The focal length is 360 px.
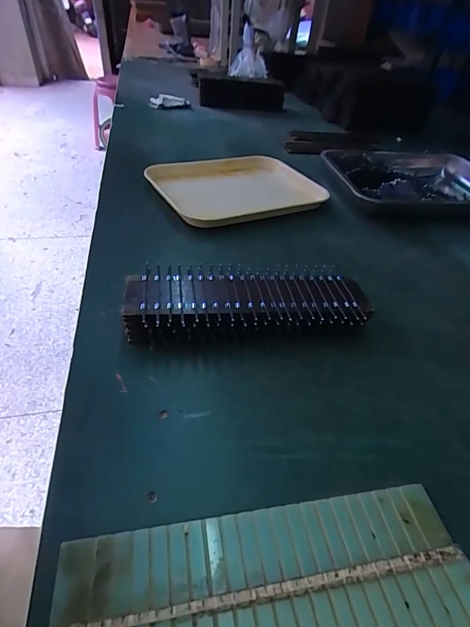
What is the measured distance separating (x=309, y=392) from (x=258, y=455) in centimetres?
8.6

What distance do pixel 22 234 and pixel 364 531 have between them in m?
1.990

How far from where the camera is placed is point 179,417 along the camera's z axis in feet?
1.038

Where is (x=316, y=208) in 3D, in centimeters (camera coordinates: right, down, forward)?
(14.5, -18.7, 63.4)

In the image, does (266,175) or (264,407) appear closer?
(264,407)

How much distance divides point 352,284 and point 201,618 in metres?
0.347

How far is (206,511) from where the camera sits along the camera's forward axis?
0.258 m

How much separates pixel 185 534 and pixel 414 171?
2.789 ft

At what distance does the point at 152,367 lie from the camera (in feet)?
1.155

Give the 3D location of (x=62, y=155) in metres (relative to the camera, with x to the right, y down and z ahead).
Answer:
(-1.165, -1.068, 2.407)

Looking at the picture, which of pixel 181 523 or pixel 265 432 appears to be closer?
pixel 181 523

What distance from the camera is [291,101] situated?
1263mm

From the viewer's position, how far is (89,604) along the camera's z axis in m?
0.210

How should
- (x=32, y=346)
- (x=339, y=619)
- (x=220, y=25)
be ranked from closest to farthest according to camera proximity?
(x=339, y=619)
(x=32, y=346)
(x=220, y=25)

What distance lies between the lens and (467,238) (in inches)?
24.51

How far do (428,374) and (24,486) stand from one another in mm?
1028

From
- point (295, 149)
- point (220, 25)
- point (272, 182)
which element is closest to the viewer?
point (272, 182)

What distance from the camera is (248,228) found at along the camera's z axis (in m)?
0.577

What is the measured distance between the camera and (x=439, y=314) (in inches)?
18.20

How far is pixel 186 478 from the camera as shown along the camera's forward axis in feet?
0.914

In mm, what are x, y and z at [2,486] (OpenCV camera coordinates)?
(-617, 458, 944)

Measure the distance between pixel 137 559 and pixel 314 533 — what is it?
12.2cm

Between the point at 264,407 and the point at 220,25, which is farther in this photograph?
the point at 220,25
